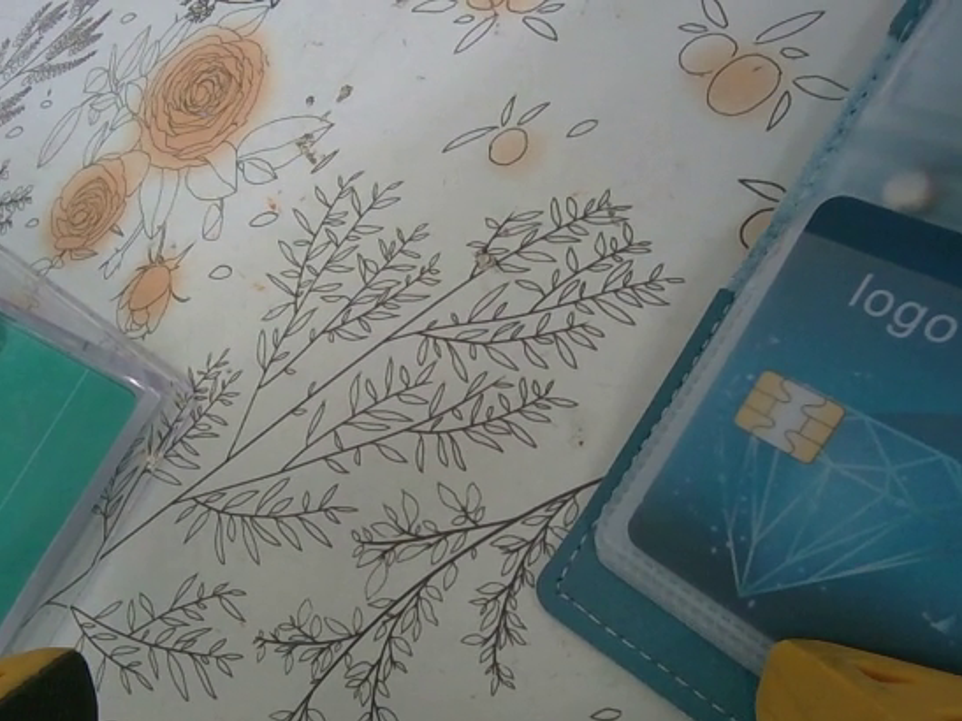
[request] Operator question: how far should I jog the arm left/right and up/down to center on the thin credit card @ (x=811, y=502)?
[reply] right 5.3 cm / up 2.1 cm
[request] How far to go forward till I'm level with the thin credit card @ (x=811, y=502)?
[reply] 1.2 cm
